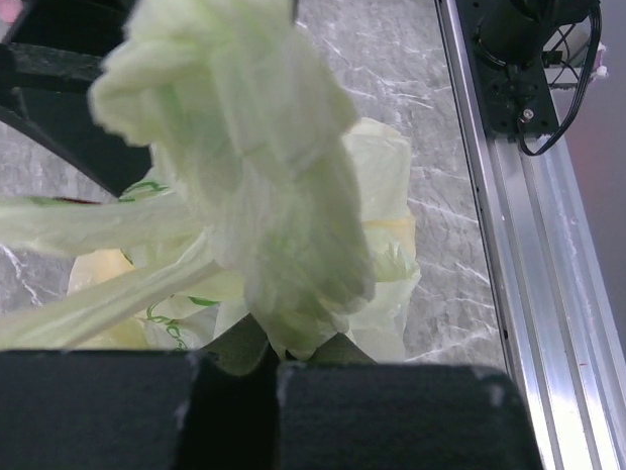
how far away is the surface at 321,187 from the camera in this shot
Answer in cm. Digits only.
7.7
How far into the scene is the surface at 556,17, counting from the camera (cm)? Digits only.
31.9
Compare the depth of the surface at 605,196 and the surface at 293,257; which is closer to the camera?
surface at 293,257
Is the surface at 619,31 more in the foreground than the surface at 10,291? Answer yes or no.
no
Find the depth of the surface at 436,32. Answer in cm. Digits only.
40.5
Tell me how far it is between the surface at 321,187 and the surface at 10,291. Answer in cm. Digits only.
33.2
